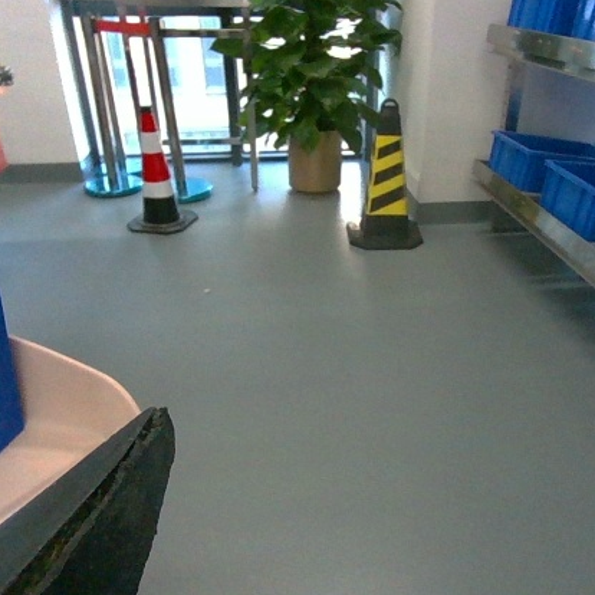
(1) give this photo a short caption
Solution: grey floor of an indoor room by a window
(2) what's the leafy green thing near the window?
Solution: it's a potted plant.
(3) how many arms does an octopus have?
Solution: an octopus has eight arms.
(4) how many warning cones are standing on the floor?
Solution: there are two cones on the floor.
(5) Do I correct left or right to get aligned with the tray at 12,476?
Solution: left
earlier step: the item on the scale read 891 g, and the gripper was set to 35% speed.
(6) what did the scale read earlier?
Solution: 891 g
